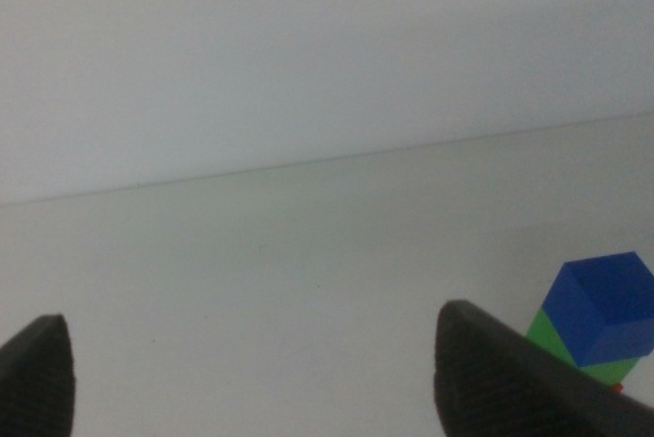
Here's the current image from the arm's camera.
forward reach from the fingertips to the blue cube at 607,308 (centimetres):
23.0
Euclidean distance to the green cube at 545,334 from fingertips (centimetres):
39.4
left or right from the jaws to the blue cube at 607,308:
right
